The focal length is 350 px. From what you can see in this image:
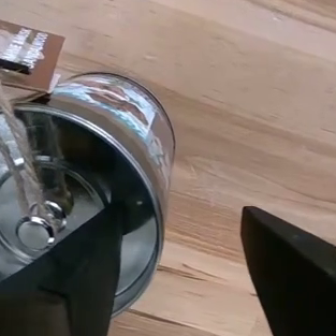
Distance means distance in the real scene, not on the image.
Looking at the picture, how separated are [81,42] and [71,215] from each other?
0.095 meters

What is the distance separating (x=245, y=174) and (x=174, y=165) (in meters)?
0.039

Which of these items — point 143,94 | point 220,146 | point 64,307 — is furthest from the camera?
point 220,146

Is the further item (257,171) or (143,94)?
(257,171)

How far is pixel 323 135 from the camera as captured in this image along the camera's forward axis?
0.599 ft

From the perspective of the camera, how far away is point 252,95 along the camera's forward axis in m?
0.174

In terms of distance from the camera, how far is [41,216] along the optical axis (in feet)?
0.329

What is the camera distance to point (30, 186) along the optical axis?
0.099 m

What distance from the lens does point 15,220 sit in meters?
0.108

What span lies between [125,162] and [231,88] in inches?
3.67

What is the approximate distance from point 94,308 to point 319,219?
163 millimetres

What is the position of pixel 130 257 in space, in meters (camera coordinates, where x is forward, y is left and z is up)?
(0.111, 0.012, -0.028)

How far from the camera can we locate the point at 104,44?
163mm

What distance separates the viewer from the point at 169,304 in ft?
0.716

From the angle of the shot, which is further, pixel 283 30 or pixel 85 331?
pixel 283 30

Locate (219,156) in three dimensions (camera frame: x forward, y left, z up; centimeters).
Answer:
(18.5, -2.7, 0.6)

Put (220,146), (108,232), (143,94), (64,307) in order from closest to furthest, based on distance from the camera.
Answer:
1. (64,307)
2. (108,232)
3. (143,94)
4. (220,146)

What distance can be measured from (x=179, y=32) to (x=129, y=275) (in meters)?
0.112

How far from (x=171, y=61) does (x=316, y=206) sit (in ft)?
0.373

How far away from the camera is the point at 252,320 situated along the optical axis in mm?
224

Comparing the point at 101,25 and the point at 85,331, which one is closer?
the point at 85,331

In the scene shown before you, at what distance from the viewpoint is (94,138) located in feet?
0.322

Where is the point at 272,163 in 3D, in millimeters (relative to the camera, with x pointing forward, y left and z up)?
(187, -55, 2)
